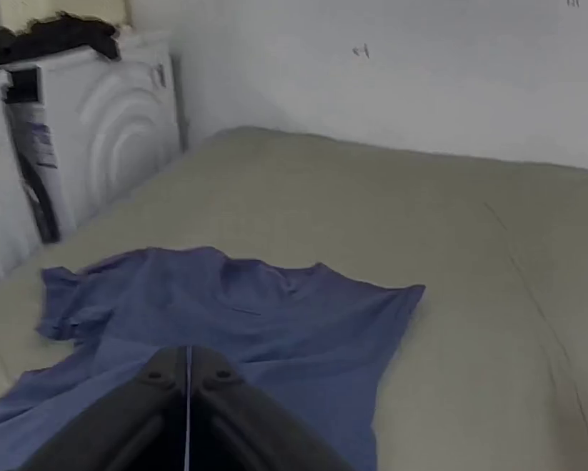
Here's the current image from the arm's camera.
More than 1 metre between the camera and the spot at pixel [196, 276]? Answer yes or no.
no

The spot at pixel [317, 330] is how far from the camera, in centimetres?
approx. 53.3 centimetres

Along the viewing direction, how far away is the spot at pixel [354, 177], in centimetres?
approx. 93.9 centimetres

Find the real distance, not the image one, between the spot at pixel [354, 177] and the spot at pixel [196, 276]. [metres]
approx. 0.479 metres

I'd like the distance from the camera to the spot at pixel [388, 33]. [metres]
approx. 1.069 metres

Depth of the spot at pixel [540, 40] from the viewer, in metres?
approx. 0.942 metres

